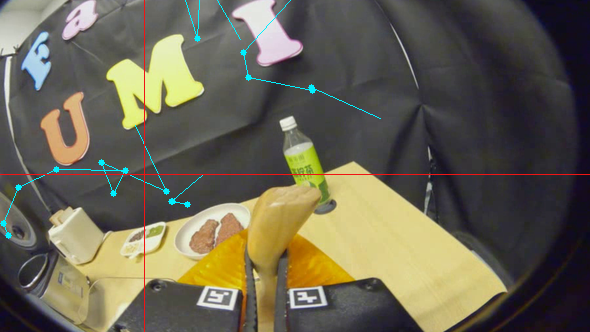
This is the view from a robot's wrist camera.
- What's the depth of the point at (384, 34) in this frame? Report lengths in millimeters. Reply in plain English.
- From where the picture was taken, the point at (384, 34) is about 591 mm away.
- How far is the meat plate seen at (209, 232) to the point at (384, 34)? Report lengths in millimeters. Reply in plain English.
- Between the meat plate seen at (209, 232) and the point at (384, 34), the distance is 933 mm.
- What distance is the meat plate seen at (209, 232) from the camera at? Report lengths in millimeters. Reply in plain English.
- In camera coordinates, the meat plate seen at (209, 232) has a depth of 463 mm.
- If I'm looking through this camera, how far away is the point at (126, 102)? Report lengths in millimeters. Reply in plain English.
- The distance between the lens and the point at (126, 102) is 566 mm.
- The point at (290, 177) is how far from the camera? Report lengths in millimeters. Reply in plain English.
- The range from the camera to the point at (290, 177) is 773 mm.
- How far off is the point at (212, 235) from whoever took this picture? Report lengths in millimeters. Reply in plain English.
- The distance between the lens and the point at (212, 235) is 453 mm.
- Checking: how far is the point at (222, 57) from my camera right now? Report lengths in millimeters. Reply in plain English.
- The camera sees the point at (222, 57) at a depth of 596 mm.
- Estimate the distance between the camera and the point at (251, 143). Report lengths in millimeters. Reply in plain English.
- From where the picture was taken, the point at (251, 143) is about 709 mm away.
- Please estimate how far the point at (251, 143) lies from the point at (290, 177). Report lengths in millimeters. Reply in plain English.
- A straight line from the point at (251, 143) to the point at (290, 177) would be 206 mm long.
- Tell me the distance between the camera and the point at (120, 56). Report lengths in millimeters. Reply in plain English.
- The point at (120, 56) has a depth from the camera of 493 mm.
